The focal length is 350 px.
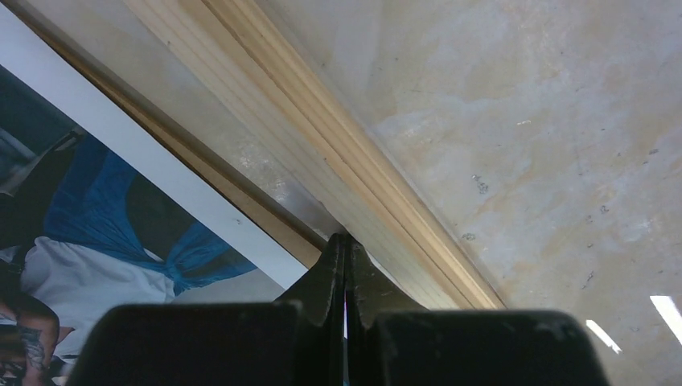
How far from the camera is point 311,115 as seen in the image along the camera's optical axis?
0.117m

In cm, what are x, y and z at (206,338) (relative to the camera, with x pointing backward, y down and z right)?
(-3.1, 1.3, -1.3)

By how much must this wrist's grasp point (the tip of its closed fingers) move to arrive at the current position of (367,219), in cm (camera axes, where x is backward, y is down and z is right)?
(2.0, -0.9, 0.8)

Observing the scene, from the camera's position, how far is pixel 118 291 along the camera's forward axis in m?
0.161

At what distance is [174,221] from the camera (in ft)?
0.472

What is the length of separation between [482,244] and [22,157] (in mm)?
190

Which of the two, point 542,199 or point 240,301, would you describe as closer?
point 542,199

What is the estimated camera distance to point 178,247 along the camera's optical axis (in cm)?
15.0

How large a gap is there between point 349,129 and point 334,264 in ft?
0.163

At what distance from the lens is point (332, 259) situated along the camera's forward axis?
0.109 metres

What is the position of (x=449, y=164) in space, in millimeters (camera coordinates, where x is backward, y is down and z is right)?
(-137, -11, 41)

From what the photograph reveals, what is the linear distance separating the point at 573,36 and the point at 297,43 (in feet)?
0.301

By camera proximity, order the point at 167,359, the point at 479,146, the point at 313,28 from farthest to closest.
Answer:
the point at 479,146
the point at 313,28
the point at 167,359

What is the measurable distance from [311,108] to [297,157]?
0.056 feet

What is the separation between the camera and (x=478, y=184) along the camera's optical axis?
0.141m

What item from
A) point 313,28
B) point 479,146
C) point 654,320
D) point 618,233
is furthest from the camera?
point 654,320

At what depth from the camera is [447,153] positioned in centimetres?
13.4

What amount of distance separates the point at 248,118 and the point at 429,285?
9.6cm

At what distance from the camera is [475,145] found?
133 mm

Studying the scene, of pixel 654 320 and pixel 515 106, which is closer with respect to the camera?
pixel 515 106

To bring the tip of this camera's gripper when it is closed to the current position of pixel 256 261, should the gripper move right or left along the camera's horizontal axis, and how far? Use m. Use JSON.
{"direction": "left", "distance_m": 0.039}

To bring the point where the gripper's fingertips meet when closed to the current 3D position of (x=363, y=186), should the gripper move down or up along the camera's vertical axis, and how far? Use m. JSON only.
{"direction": "up", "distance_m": 0.022}

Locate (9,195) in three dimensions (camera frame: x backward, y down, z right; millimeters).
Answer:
(-138, 1, -136)

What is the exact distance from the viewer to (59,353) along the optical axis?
7.07 inches

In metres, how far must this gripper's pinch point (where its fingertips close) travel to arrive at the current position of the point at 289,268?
0.028

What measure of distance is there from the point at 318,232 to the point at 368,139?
4.4 centimetres

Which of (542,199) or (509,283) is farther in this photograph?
(509,283)
